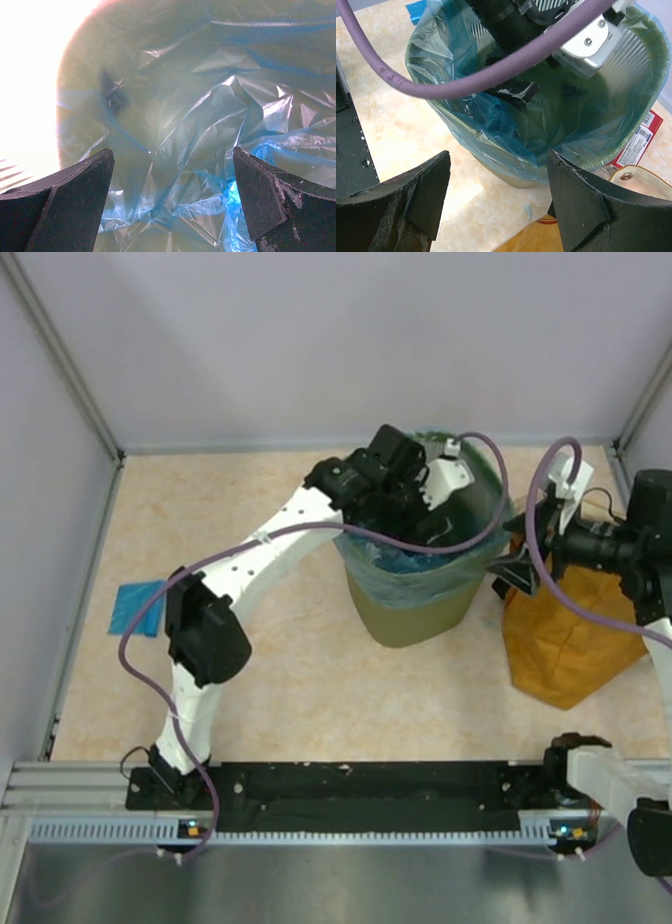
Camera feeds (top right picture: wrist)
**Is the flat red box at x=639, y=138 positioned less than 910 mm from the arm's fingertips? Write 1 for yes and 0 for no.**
1

